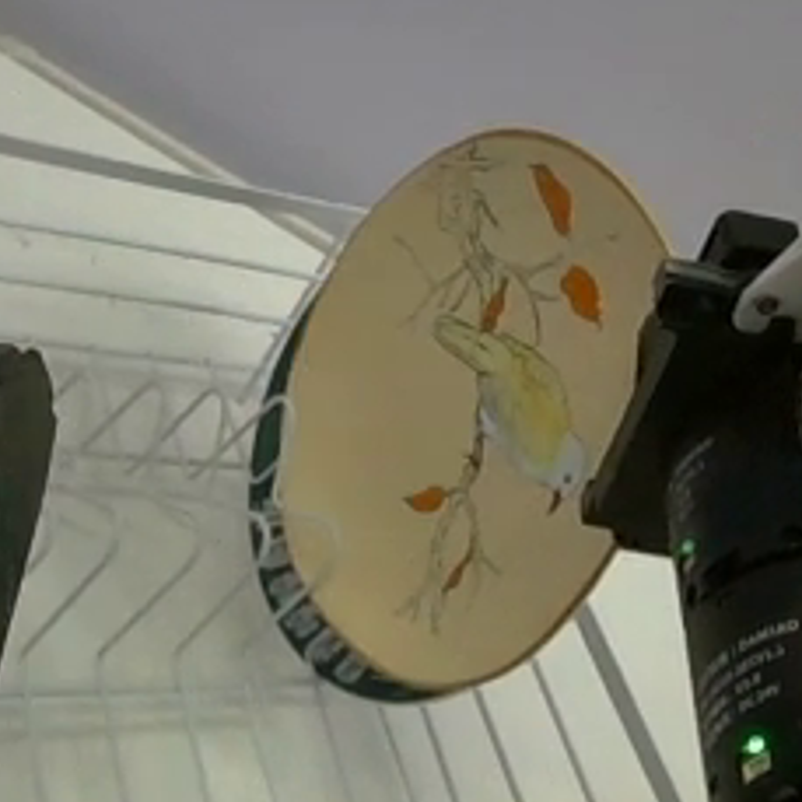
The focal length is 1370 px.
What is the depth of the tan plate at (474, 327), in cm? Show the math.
Real size ≈ 20.3 cm
Opposite edges: (410, 688), (509, 132)
Size in the image = √((509 − 410)² + (688 − 132)²) = 565 px
Depth = focal length × real size ÷ size in the image = 1370 × 20.3 ÷ 565 = 49.2 cm
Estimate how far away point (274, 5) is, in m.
0.769
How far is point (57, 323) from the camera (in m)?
0.641
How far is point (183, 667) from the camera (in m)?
0.536
